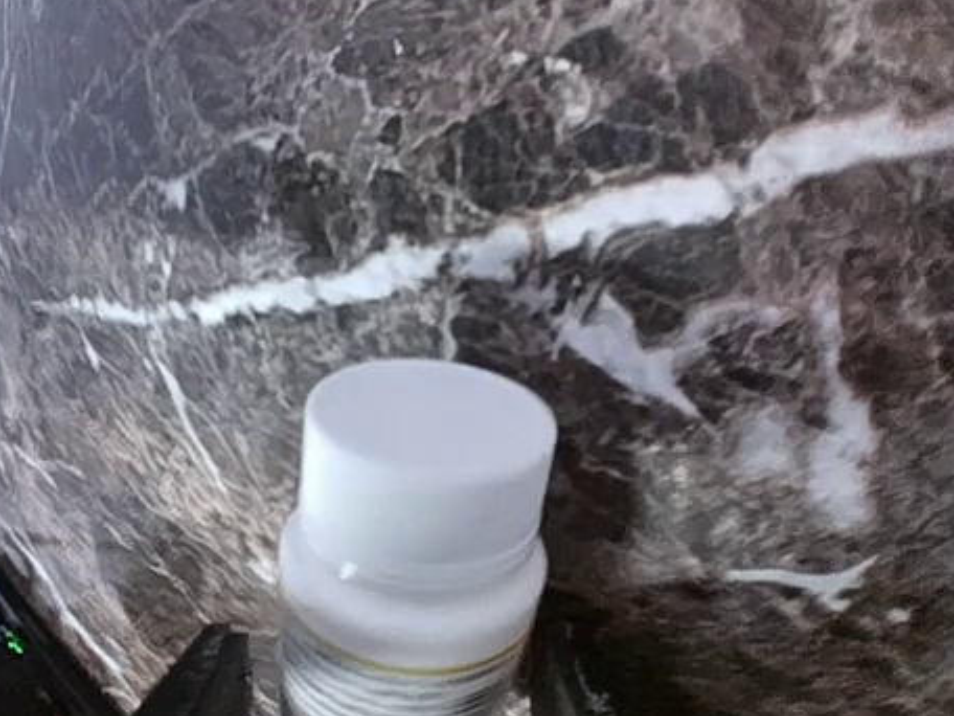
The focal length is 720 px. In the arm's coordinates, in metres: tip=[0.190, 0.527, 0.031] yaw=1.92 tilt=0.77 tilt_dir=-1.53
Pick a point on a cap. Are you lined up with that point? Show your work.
Cap: at (423, 451)
Going straight down, the gripper lands at: (390, 659)
Error right in the picture ≈ 0.009 m
Error up in the picture ≈ 0.038 m
Picture right, in the arm's axes = (cos(yaw), sin(yaw)) = (cos(1.92), sin(1.92)) = (-0.342, 0.940)
Picture up, in the arm's axes = (-sin(yaw), cos(yaw)) = (-0.940, -0.342)
Move = error right · picture right + error up · picture up = 0.009 · (-0.342, 0.940) + 0.038 · (-0.940, -0.342) = (-0.039, -0.005) m
Target = tip + move = (0.190, 0.527) + (-0.039, -0.005) = (0.151, 0.522) m
Distance to move = √((-0.039)² + (-0.005)²) = 0.039 m
Lined up (within 0.02 m)? 0.039 ≥ 0.02, so no
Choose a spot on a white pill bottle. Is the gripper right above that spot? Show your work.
White pill bottle: at (411, 555)
Going straight down, the gripper lands at: (390, 659)
Error right in the picture ≈ 0.011 m
Error up in the picture ≈ 0.028 m
Picture right, in the arm's axes = (cos(yaw), sin(yaw)) = (cos(1.92), sin(1.92)) = (-0.342, 0.940)
Picture up, in the arm's axes = (-sin(yaw), cos(yaw)) = (-0.940, -0.342)
Move = error right · picture right + error up · picture up = 0.011 · (-0.342, 0.940) + 0.028 · (-0.940, -0.342) = (-0.030, 0.001) m
Target = tip + move = (0.190, 0.527) + (-0.030, 0.001) = (0.160, 0.528) m
Distance to move = √((-0.030)² + 0.001²) = 0.030 m
Lined up (within 0.02 m)? 0.030 ≥ 0.02, so no
